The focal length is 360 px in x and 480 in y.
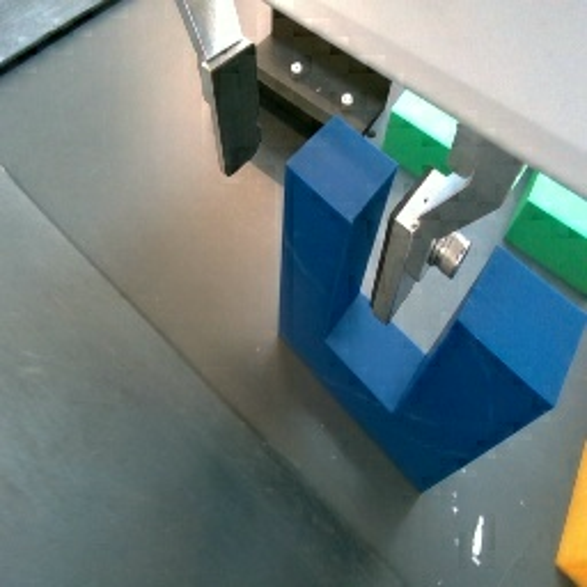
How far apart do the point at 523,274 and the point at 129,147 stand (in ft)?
0.862

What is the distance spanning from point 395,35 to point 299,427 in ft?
0.500

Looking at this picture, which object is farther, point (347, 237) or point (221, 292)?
point (221, 292)

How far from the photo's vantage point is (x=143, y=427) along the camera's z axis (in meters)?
0.146

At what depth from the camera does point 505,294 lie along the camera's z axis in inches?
4.31

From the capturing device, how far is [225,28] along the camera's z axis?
13.9 centimetres

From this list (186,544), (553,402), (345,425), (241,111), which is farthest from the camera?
(345,425)

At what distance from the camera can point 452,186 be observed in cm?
9.6

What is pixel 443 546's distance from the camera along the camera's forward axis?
170mm

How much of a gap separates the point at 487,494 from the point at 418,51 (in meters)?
0.176

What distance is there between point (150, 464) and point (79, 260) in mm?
123

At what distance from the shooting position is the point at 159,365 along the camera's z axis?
0.587ft

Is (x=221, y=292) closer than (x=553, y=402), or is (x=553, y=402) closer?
(x=553, y=402)

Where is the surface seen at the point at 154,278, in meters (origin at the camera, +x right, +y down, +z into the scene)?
(-0.083, -0.007, 0.225)

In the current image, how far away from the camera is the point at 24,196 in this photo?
0.763 ft

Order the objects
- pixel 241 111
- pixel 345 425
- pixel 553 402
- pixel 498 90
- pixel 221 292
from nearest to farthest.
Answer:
pixel 498 90
pixel 553 402
pixel 241 111
pixel 345 425
pixel 221 292

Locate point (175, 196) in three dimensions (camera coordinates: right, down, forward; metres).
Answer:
(-0.079, -0.052, 0.253)

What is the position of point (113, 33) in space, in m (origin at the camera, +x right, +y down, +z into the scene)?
(-0.162, -0.182, 0.330)

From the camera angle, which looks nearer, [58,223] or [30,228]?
[30,228]

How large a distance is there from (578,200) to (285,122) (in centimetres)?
20.7

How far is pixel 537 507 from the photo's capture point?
179 mm

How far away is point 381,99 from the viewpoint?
293 millimetres

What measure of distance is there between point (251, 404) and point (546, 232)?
0.672ft
